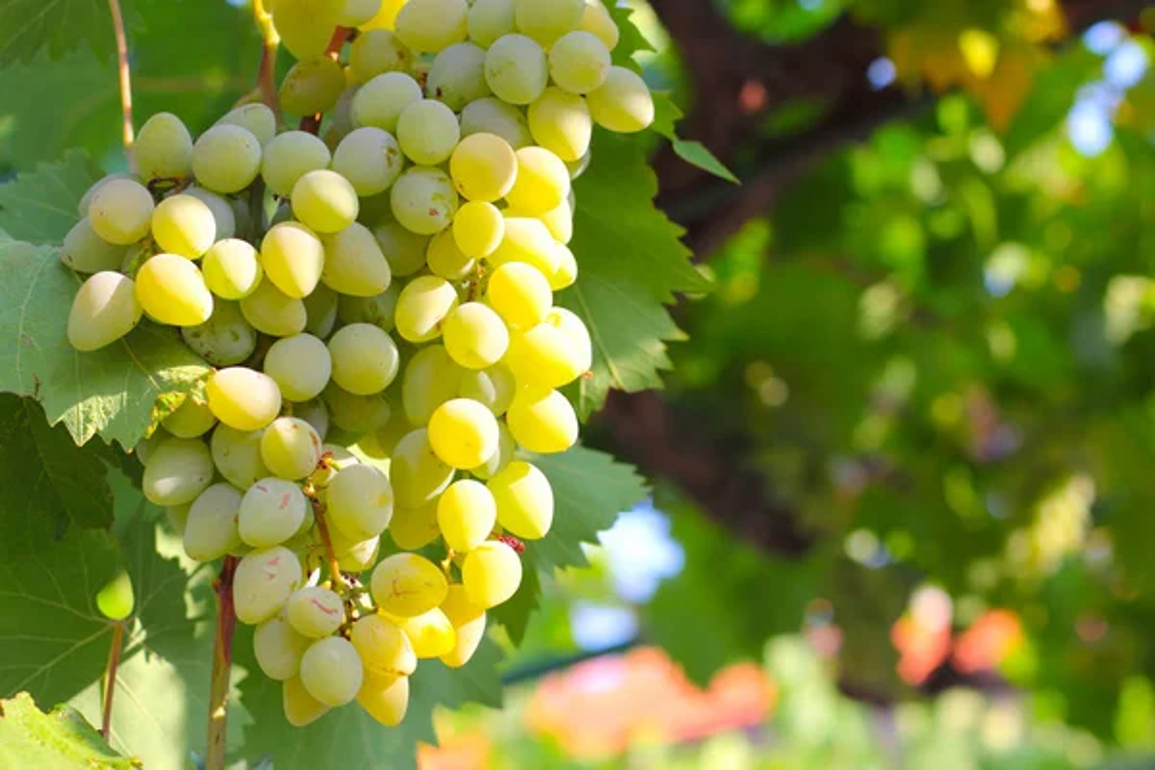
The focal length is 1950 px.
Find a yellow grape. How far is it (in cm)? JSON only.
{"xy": [102, 310], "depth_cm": 53.4}
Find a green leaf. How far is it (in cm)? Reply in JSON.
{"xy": [624, 272], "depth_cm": 68.6}
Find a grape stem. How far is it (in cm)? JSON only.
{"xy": [110, 678], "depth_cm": 61.1}
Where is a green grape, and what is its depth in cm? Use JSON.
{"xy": [243, 397], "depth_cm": 53.5}
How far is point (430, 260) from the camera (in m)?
0.570
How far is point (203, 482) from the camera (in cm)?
54.9
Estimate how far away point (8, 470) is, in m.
0.589
